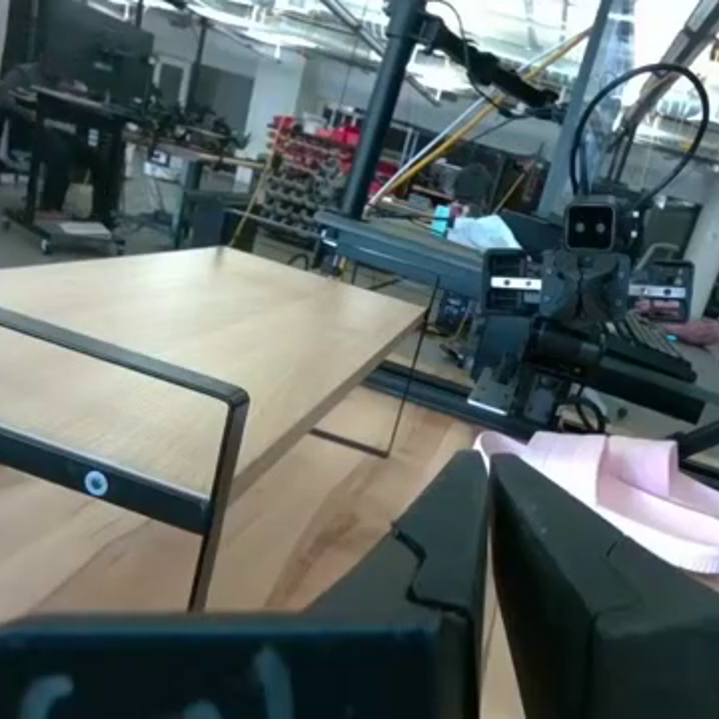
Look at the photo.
<question>What do the fingertips have to move, sideways, up/down and forward/back, to reach the pink slide @ (x=688, y=538)? Answer in a sentence.</question>
<answer>The three-part move needed to put the fingertips on the pink slide @ (x=688, y=538) is 183 mm to the right, 231 mm down and 313 mm forward.</answer>
